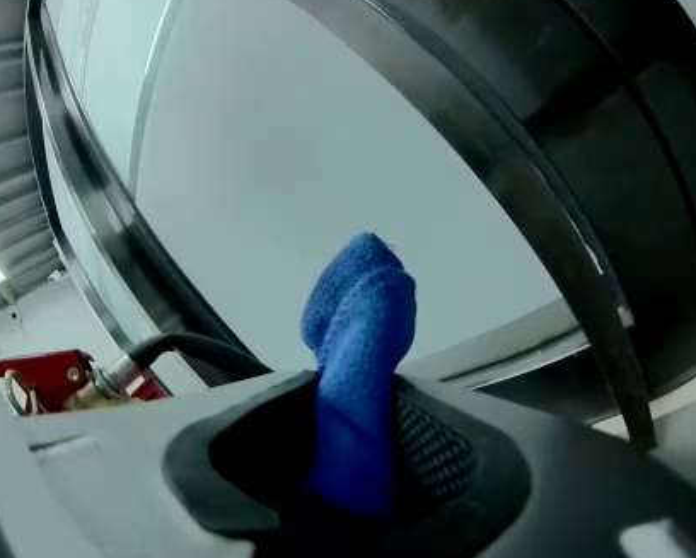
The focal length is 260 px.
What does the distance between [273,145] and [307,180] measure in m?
0.060

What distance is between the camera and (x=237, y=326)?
52.7 centimetres

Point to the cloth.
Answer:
[359, 342]

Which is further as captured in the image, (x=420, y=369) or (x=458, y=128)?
(x=420, y=369)

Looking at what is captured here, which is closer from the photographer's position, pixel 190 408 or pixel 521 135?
pixel 190 408

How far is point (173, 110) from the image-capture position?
309mm

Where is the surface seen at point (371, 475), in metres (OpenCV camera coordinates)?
(0.008, 0.071, 0.082)

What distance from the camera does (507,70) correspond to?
136mm

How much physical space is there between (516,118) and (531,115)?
0.48 inches

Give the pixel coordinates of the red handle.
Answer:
[28,371]

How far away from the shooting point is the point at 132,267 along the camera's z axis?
544mm

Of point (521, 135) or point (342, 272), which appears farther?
point (521, 135)

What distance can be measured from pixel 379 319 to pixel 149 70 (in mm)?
545

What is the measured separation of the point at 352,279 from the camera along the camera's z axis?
3.96 inches

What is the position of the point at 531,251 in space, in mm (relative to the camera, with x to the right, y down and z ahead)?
(168, -22, 204)

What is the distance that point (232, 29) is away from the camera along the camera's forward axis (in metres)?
0.207

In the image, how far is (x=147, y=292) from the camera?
21.54 inches

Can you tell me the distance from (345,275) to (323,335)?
0.026m

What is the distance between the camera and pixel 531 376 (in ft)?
0.811
